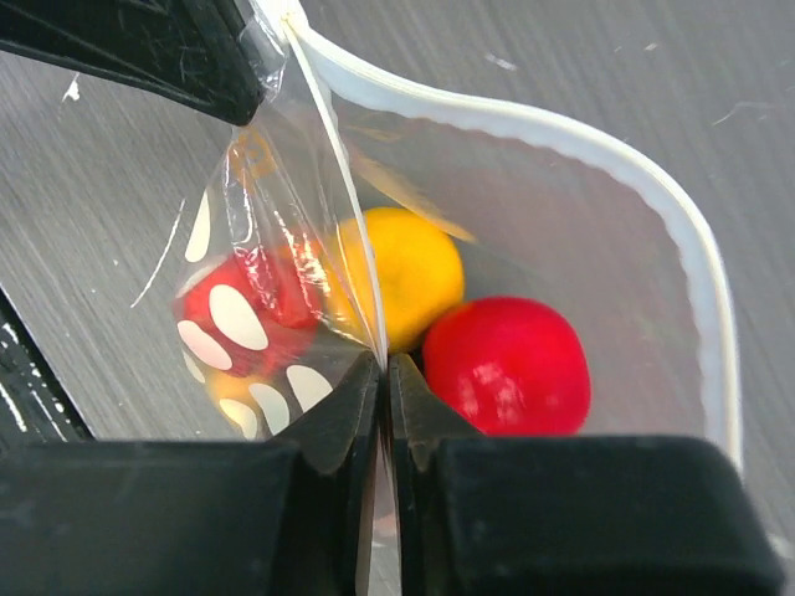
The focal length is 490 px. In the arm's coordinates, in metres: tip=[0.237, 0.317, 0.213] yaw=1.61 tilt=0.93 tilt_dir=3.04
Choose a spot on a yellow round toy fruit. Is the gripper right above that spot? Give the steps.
Yellow round toy fruit: at (417, 261)
Going straight down, the gripper lands at: (336, 341)
Offset right in the picture: about 0.031 m
Offset up in the picture: about 0.042 m
Picture right, in the arm's axes = (cos(yaw), sin(yaw)) = (cos(1.61), sin(1.61)) = (-0.039, 0.999)
Picture up, in the arm's axes = (-sin(yaw), cos(yaw)) = (-0.999, -0.039)
Move = offset right * picture right + offset up * picture up = 0.031 * (-0.039, 0.999) + 0.042 * (-0.999, -0.039) = (-0.043, 0.029) m
Goal = tip + move = (0.237, 0.317) + (-0.043, 0.029) = (0.194, 0.346) m
Distance to move = sqrt((-0.043)^2 + 0.029^2) = 0.052 m
Lined up (within 0.02 m)? 0.052 >= 0.02, so no
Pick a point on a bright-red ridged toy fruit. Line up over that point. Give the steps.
Bright-red ridged toy fruit: at (503, 359)
Going straight down, the gripper lands at: (336, 341)
Offset right in the picture: about 0.059 m
Offset up in the picture: about -0.003 m
Picture right, in the arm's axes = (cos(yaw), sin(yaw)) = (cos(1.61), sin(1.61)) = (-0.039, 0.999)
Picture up, in the arm's axes = (-sin(yaw), cos(yaw)) = (-0.999, -0.039)
Move = offset right * picture right + offset up * picture up = 0.059 * (-0.039, 0.999) + (-0.003) * (-0.999, -0.039) = (0.001, 0.059) m
Goal = tip + move = (0.237, 0.317) + (0.001, 0.059) = (0.238, 0.376) m
Distance to move = sqrt(0.001^2 + 0.059^2) = 0.059 m
Lined up to begin with (within 0.02 m)? 0.059 >= 0.02, so no
